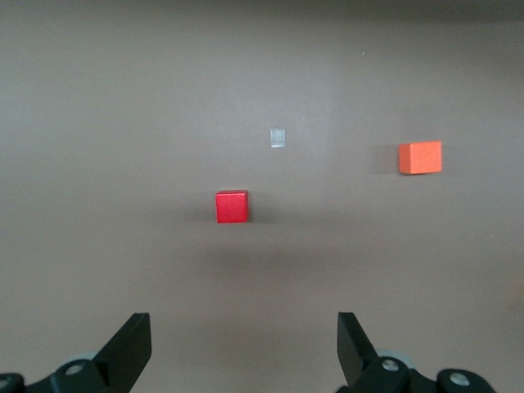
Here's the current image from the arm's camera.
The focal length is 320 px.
Q1. How wide is the red block @ [232, 202] from the gripper's point of view? Report lengths in millimeters. Tell me briefly.
A1. The estimated width of the red block @ [232, 202] is 51 millimeters.

Q2. Looking at this photo, what's the depth of the small pale scrap? Report lengths in millimeters. Tell me briefly.
A2. The small pale scrap lies at roughly 549 millimeters from the camera.

Q3. please estimate depth for the red block @ [232, 202]
Report lengths in millimeters. Tell me briefly.
A3. Seen from the camera, the red block @ [232, 202] lies at a depth of 522 millimeters.

Q4. What is the depth value of the orange cube @ [419, 157]? Report lengths in millimeters. Tell me briefly.
A4. Measured from the camera, the orange cube @ [419, 157] is 509 millimeters away.

